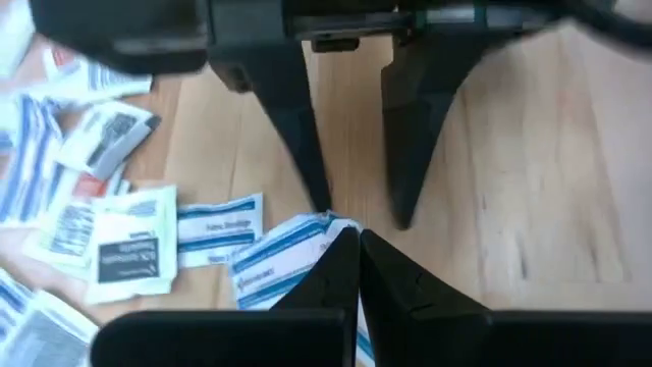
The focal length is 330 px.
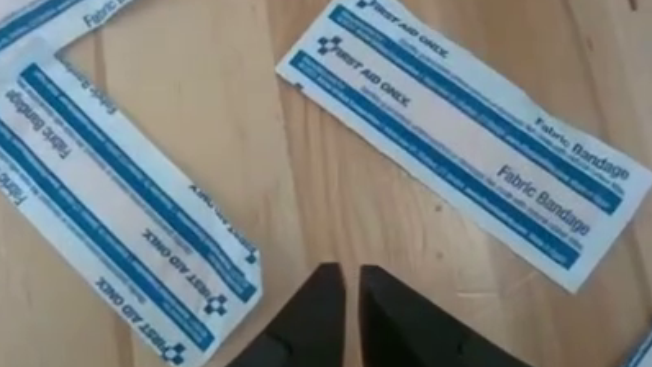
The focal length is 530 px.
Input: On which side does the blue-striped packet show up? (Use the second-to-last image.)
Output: left
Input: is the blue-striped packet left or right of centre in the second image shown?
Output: right
